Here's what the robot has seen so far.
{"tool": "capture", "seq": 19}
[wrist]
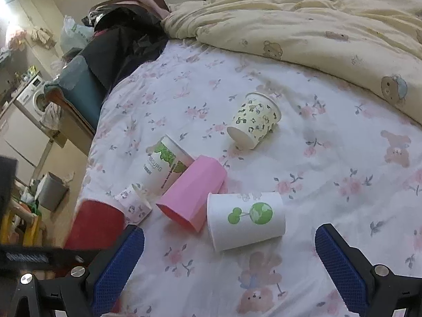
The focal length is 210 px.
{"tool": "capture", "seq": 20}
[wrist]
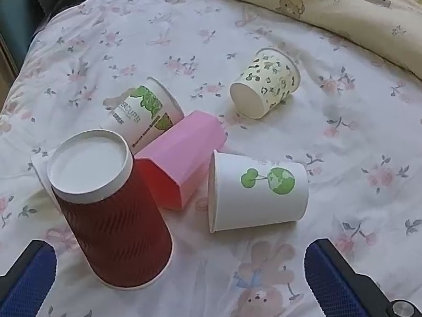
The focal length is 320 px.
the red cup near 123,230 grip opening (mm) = 64
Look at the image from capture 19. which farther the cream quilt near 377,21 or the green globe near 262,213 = cream quilt
